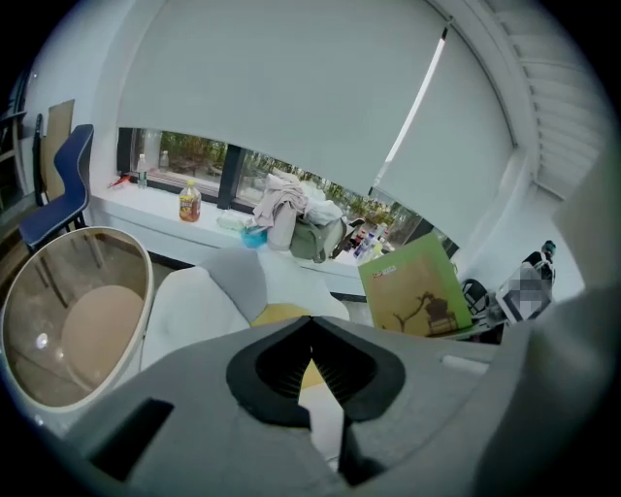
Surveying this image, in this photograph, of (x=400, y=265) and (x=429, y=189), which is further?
(x=429, y=189)

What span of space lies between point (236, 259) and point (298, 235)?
32.5 centimetres

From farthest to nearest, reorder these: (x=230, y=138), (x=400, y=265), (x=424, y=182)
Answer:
1. (x=424, y=182)
2. (x=230, y=138)
3. (x=400, y=265)

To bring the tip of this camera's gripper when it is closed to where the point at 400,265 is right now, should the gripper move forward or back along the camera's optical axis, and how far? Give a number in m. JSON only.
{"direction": "forward", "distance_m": 0.132}

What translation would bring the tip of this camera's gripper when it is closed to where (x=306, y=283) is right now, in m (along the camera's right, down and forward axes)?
(-0.044, 0.139, 0.648)

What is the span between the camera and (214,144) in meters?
0.767

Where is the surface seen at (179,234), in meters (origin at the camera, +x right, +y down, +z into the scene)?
(-0.697, -0.069, 0.605)

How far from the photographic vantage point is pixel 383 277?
260 mm

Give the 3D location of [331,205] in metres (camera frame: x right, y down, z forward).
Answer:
(0.092, -0.211, 0.710)

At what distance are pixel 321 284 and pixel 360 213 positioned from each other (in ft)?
2.926

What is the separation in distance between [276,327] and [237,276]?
528 millimetres

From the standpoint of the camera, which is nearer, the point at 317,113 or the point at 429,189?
the point at 317,113

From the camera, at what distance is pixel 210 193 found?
0.805 metres

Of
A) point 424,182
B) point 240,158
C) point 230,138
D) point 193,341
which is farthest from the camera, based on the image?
point 424,182

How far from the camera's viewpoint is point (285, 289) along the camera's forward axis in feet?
2.311

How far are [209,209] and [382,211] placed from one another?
146.4cm

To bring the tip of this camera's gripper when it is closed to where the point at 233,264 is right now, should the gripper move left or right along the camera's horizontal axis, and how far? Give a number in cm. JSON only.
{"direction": "left", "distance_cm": 31.9}

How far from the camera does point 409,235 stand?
1.378m

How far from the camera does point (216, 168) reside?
866 millimetres

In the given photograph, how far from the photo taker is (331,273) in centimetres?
94.2

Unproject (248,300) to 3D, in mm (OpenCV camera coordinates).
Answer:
(-266, 221, 562)

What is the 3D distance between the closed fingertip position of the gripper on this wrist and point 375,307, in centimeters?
19.3

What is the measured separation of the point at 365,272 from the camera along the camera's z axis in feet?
0.952

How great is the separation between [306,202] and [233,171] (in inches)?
17.62

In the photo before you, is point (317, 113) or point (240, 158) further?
point (240, 158)

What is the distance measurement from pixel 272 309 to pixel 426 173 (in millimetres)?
1319

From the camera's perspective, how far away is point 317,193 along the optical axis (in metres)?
1.173
